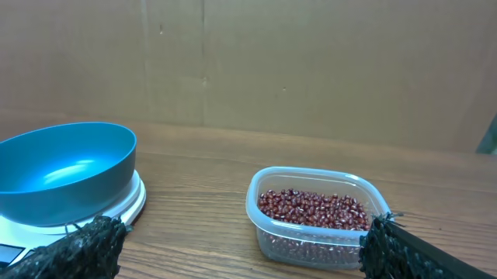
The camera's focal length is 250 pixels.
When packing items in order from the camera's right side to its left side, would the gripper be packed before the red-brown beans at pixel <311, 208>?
no

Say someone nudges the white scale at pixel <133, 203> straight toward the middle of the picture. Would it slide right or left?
right

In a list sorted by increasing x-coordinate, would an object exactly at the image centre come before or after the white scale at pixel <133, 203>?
after

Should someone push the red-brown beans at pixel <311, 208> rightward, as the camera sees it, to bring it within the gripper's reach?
no

